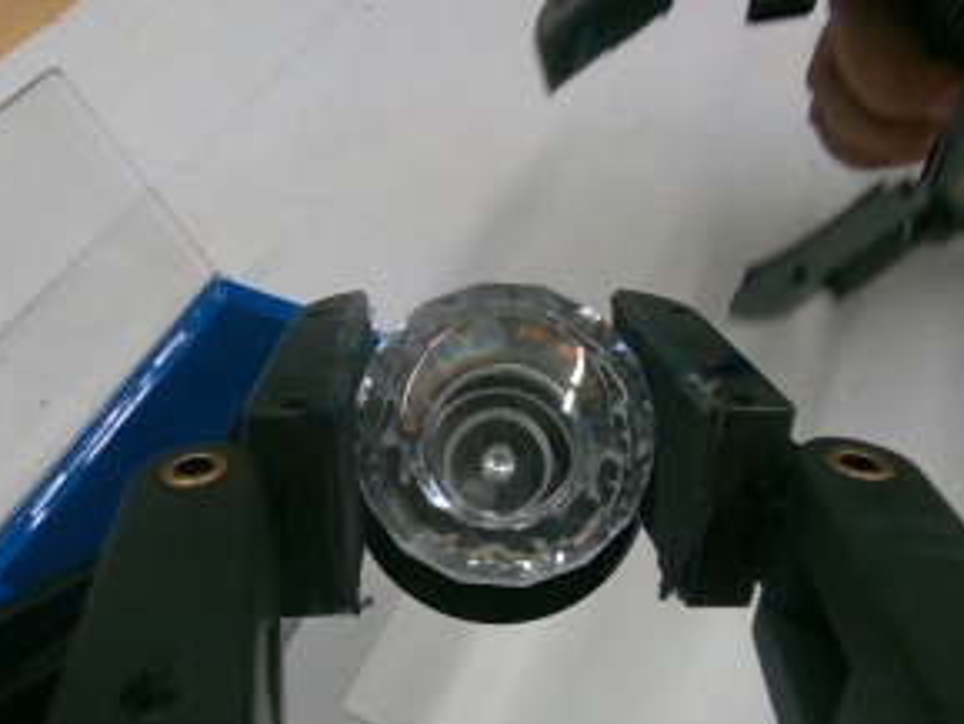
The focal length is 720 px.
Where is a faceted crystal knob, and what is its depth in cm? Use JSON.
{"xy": [505, 418], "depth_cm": 9.4}
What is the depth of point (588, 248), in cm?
29.4
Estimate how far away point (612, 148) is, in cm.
32.9
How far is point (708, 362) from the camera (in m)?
0.090
